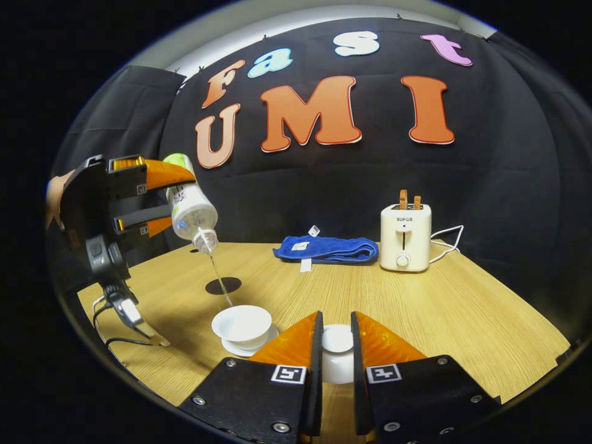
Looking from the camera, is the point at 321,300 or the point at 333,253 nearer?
the point at 321,300

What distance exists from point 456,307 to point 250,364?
322mm

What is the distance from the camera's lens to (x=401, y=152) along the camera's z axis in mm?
502

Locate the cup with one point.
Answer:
(242, 324)

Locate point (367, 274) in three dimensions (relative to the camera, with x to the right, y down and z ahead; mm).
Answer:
(165, 140, 424)

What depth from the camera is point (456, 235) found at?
19.02 inches

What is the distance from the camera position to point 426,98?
397 millimetres

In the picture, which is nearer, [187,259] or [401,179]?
[401,179]

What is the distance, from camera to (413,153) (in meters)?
0.485

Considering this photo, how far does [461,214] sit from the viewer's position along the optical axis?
458 millimetres

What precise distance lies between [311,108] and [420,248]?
0.605 m

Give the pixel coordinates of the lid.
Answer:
(337, 353)

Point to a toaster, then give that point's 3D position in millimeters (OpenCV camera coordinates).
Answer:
(405, 238), at (231, 39, 372)

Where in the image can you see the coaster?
[222,285]

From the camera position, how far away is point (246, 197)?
0.780 metres

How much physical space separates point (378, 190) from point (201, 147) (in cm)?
82.4

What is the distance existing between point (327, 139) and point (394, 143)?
21.5cm

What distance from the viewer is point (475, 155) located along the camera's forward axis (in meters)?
0.380

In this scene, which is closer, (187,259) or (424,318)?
(424,318)

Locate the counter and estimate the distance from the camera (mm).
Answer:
(462, 320), 174 mm

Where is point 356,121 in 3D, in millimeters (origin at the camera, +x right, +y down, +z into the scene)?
(176, -368, 531)

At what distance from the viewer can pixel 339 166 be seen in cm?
60.1

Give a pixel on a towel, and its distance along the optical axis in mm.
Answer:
[326,250], 557 mm
